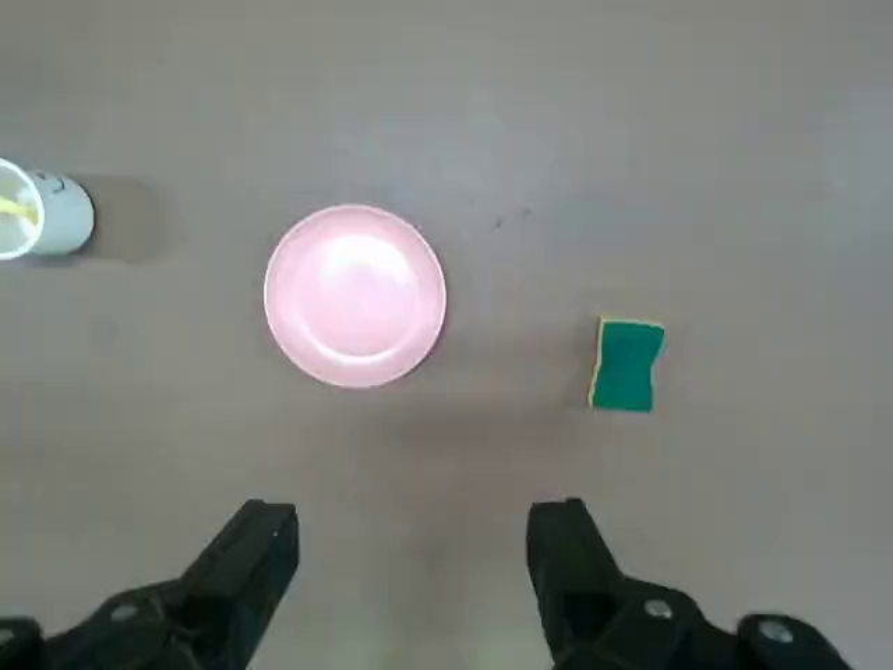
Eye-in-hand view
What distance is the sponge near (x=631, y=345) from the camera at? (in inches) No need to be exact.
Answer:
Relative to the camera, the sponge near (x=631, y=345) sits at a depth of 24 in.
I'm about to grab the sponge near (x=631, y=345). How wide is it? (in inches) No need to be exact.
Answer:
The width of the sponge near (x=631, y=345) is 3 in.
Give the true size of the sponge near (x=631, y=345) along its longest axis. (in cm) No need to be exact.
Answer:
In real life, the sponge near (x=631, y=345) is about 11 cm long.
